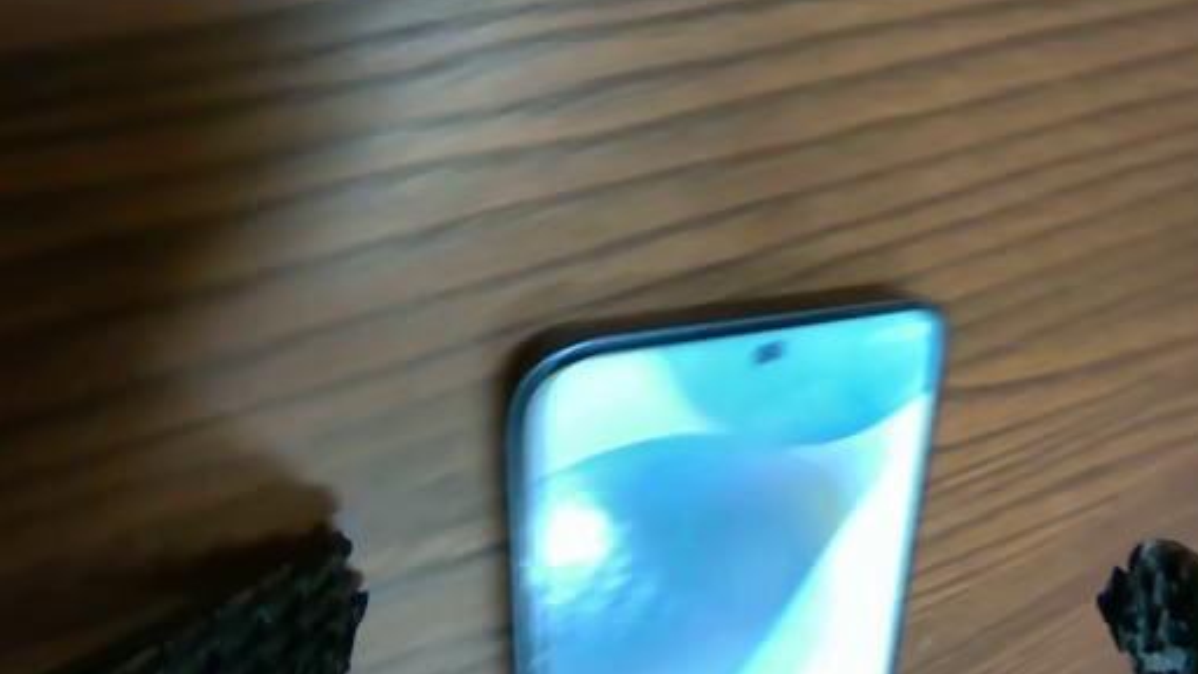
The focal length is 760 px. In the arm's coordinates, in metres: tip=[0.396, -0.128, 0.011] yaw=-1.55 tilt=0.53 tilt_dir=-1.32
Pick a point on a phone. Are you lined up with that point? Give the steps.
Phone: at (719, 441)
Where the gripper would land: (639, 510)
Gap right in the image ≈ 0.013 m
Gap up in the image ≈ 0.008 m
Image right, in the arm's axes = (cos(yaw), sin(yaw)) = (cos(-1.55), sin(-1.55)) = (0.021, -1.000)
Image up, in the arm's axes = (-sin(yaw), cos(yaw)) = (1.000, 0.021)
Move = gap right × image right + gap up × image up = 0.013 × (0.021, -1.000) + 0.008 × (1.000, 0.021) = (0.008, -0.013) m
Goal = tip + move = (0.396, -0.128) + (0.008, -0.013) = (0.404, -0.141) m
Length of the move = √(0.008² + (-0.013)²) = 0.015 m
Lined up (within 0.02 m)? 0.015 < 0.02, so yes
